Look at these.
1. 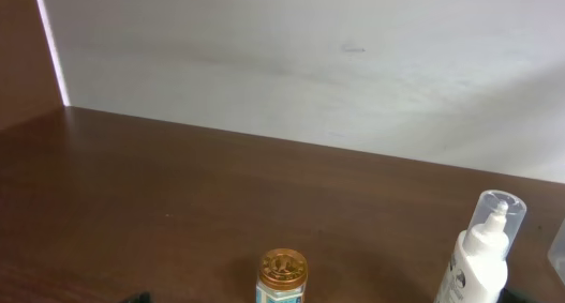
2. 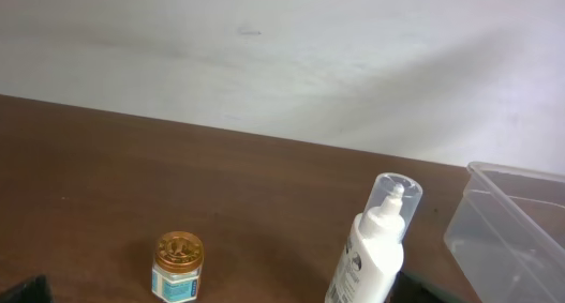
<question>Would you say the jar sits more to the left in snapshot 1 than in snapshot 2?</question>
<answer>No.</answer>
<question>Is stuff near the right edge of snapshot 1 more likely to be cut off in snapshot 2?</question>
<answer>No.</answer>
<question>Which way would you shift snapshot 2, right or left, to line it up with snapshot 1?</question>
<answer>Right.</answer>
